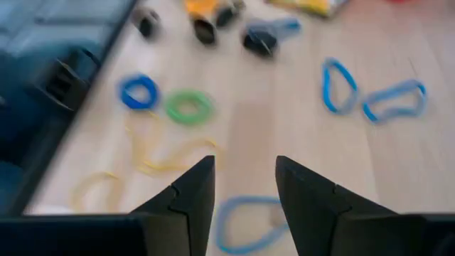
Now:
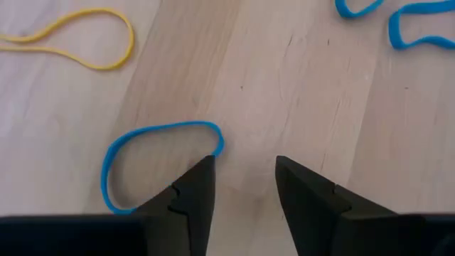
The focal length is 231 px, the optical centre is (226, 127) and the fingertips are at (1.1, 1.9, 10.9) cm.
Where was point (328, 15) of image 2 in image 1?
[325, 113]
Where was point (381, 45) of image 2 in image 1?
[365, 124]
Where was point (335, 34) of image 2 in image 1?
[334, 123]
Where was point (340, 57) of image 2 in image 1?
[342, 135]
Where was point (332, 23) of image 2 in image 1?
[329, 117]
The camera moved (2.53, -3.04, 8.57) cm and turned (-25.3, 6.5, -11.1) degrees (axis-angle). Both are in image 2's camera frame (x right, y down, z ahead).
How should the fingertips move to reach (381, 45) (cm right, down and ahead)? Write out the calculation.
In image 1: (365, 124)
Lens distortion: small
With the camera's turn undone = (365, 124) rotated by (25.3, -6.5, 11.1) degrees = (349, 45)
Shift in x = 349 - 381 = -32 px
Pixels from centre = 349 - 226 = 123 px
Depth = (focal length * move right - pixels from centre * move ahead) / shift = (231 * 2.53 - 123 * 8.57) / (-32) = (584.43 - 1054.11) / (-32) = -469.68 / (-32) = 14.7 cm
Right of the camera = (x - centre x) * depth / focal length = (381 - 226) * 14.7 / 231 = 9.9 cm
Down from the camera = (y - centre y) * depth / focal length = (45 - 127) * 14.7 / 231 = -5.2 cm
Offset = (right, down, depth) - fingertips = (9.9, -5.2, 14.7) - (1.1, 1.9, 10.9) = (8.8, -7.1, 3.8) cm
If I closed now, would that point be between the fingertips? no
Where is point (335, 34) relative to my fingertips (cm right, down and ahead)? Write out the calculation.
In image 1: (334, 123)
Lens distortion: small
With the camera's turn undone = (334, 123) rotated by (25.3, -6.5, 11.1) degrees = (320, 37)
Shift in x = 320 - 335 = -15 px
Pixels from centre = 320 - 226 = 94 px
Depth = (focal length * move right - pixels from centre * move ahead) / shift = (231 * 2.53 - 94 * 8.57) / (-15) = (584.43 - 805.58) / (-15) = -221.15 / (-15) = 14.7 cm
Right of the camera = (x - centre x) * depth / focal length = (335 - 226) * 14.7 / 231 = 6.9 cm
Down from the camera = (y - centre y) * depth / focal length = (34 - 127) * 14.7 / 231 = -5.9 cm
Offset = (right, down, depth) - fingertips = (6.9, -5.9, 14.7) - (1.1, 1.9, 10.9) = (5.8, -7.8, 3.8) cm
If I closed now, would that point be between the fingertips? no
